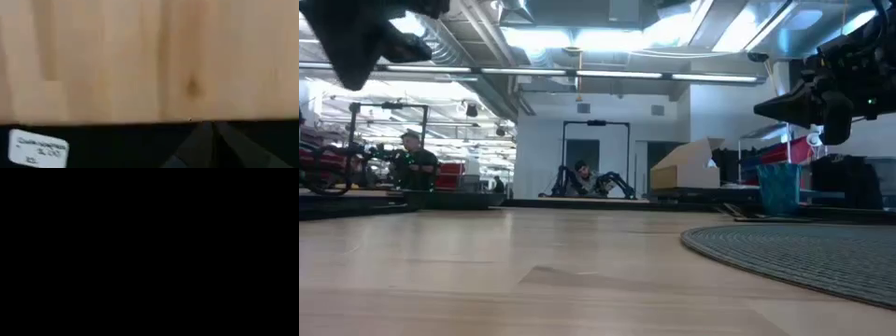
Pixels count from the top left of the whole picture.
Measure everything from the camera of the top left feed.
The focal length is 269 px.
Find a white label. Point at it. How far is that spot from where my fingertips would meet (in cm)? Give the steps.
Where the fingertips would meet: at (205, 134), depth ≈ 11.0 cm
White label: at (38, 150), depth ≈ 25.1 cm
Forward = object depth - fingertip depth = 25.1 - 11.0 = 14.1 cm
Right of the fingertips ≈ -14.4 cm
Down from the fingertips ≈ 4.0 cm
Straight-line distance = sqrt(forward^2 + right^2 + down^2) = sqrt(14.1^2 + (-14.4)^2 + 4.0^2) = 20.5 cm
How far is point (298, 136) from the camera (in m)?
0.256
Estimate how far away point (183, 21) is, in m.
0.225
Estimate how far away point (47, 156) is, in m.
0.253
